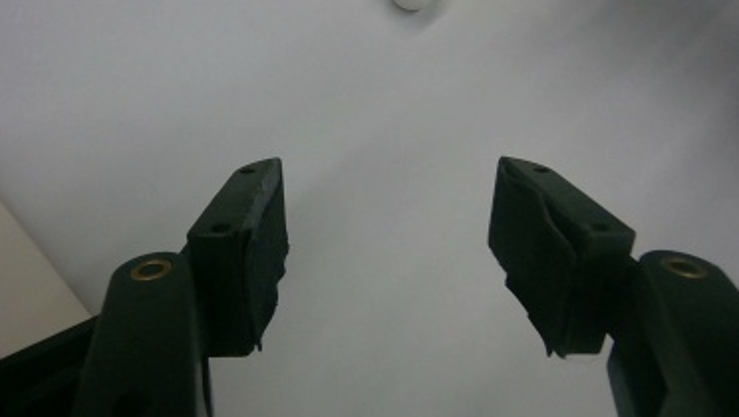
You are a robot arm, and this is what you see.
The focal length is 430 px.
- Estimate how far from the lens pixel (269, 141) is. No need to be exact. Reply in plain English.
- Relative to the camera, pixel (269, 141) sits at a depth of 22 centimetres.
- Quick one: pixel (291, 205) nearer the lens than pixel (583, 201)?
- no
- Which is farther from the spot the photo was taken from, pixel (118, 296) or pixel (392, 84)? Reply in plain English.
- As for pixel (118, 296) and pixel (392, 84), the farther away is pixel (392, 84).
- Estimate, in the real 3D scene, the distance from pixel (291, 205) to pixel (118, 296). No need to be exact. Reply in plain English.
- Going straight from pixel (291, 205) to pixel (118, 296) covers 15 centimetres.
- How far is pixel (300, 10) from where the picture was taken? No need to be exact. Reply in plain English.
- Relative to the camera, pixel (300, 10) sits at a depth of 23 centimetres.
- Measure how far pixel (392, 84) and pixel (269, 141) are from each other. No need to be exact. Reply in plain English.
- The vector from pixel (392, 84) to pixel (269, 141) has a length of 7 centimetres.
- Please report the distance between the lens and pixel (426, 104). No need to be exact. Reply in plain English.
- From where the picture was taken, pixel (426, 104) is about 23 centimetres away.
